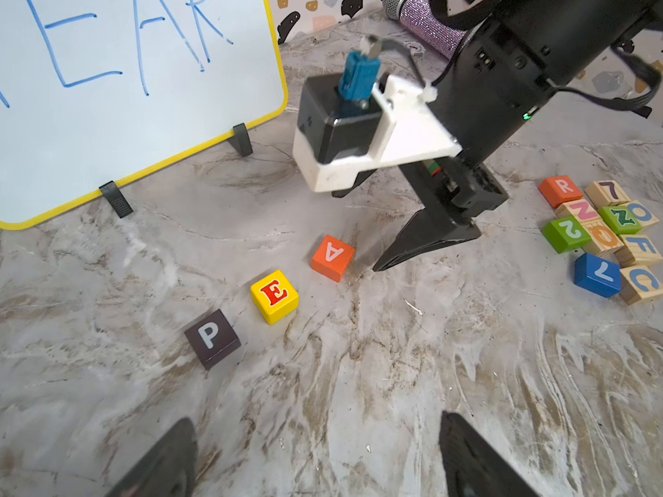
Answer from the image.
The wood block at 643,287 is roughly 35 millimeters across.
